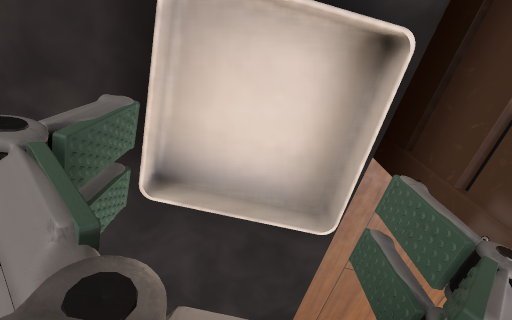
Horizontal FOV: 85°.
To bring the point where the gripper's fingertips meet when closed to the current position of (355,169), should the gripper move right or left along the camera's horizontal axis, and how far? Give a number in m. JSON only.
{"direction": "right", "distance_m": 0.061}

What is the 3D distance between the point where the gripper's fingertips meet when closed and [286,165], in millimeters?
71

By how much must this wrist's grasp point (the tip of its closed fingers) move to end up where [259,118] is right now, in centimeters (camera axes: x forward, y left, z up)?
(5.4, -0.2, 4.0)

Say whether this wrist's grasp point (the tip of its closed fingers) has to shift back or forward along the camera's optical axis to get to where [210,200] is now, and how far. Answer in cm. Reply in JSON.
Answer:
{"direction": "forward", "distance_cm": 6.0}

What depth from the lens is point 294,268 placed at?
0.236 metres

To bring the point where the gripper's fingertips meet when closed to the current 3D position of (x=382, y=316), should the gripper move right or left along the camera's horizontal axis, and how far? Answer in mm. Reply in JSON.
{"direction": "right", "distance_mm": 49}

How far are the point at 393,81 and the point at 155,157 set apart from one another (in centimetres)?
15.1

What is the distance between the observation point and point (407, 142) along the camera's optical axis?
281 millimetres

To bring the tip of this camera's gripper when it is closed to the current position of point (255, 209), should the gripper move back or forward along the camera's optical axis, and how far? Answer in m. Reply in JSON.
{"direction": "forward", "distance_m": 0.064}

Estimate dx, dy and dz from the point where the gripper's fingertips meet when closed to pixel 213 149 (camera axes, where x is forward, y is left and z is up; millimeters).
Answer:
(62, 29, 21)

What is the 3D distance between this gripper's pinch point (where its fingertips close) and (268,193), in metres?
0.077

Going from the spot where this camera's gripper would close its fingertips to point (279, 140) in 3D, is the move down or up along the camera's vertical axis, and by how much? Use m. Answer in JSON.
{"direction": "up", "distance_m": 0.027}

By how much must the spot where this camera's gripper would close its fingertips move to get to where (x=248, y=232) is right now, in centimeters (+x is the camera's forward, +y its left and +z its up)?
(9.3, 0.6, -4.3)

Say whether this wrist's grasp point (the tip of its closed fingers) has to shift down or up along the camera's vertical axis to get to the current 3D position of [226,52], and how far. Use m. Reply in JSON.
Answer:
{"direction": "up", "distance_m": 0.077}

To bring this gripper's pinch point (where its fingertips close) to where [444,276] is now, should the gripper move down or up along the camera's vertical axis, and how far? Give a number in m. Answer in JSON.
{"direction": "down", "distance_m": 0.023}

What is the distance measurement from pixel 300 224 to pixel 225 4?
14.2 centimetres

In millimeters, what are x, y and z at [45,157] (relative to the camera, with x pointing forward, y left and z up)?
(60, 45, 1)

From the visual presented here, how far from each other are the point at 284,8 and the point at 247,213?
12.5 centimetres

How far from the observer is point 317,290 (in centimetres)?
130.1

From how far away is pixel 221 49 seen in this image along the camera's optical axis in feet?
0.545
